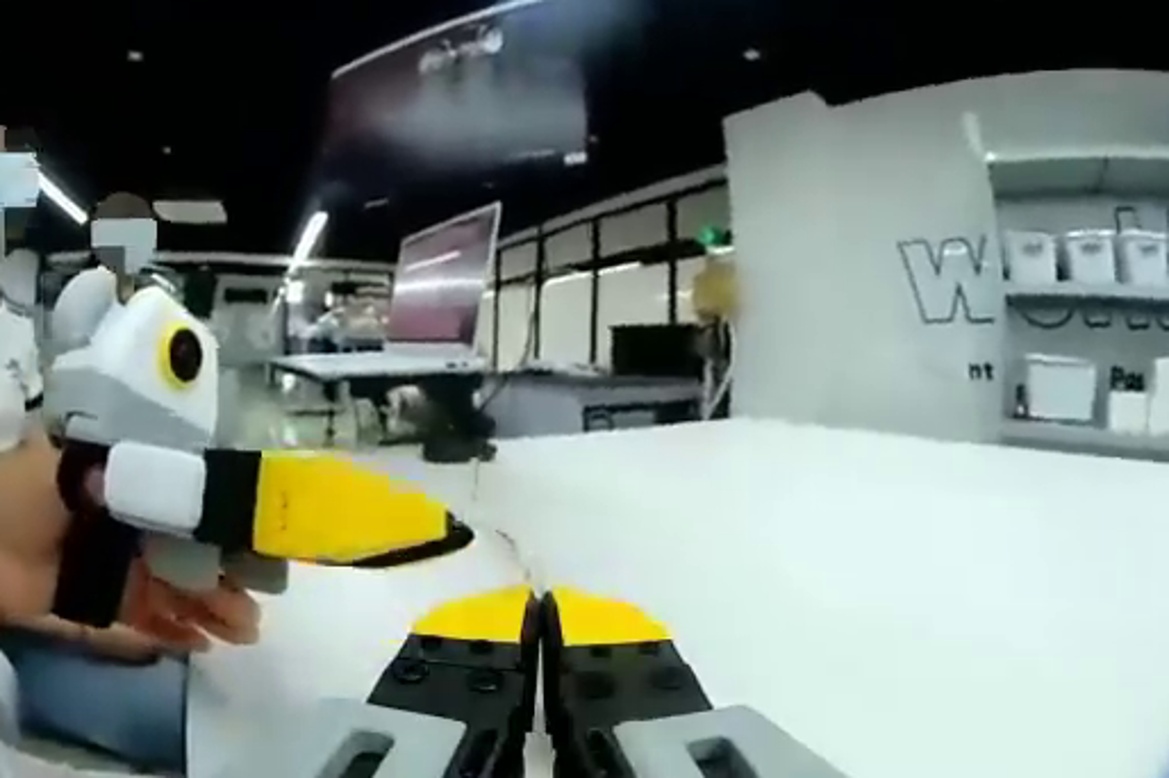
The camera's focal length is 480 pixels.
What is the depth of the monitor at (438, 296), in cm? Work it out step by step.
Physical size ~ 22.3 cm
Opposite edges: (431, 342), (452, 218)
Size in the image = sqrt((452 - 431)**2 + (342 - 218)**2) = 126 px
Depth = focal length * physical size / size in the image = 480 * 22.3 / 126 = 85.0 cm
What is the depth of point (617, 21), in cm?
206.5
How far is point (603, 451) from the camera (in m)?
0.747
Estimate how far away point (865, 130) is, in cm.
211.6
